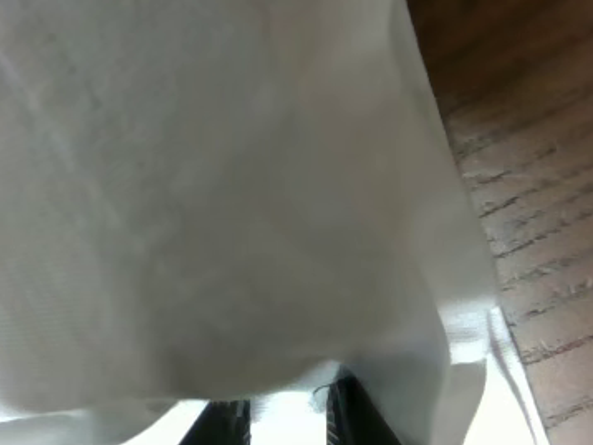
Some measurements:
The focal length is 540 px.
Aiming the tool tip at the cloth seen at (116, 215) without moving forward requires 25 mm left and 39 mm up.
By my estimate, the cloth seen at (116, 215) is 80 mm from the camera.
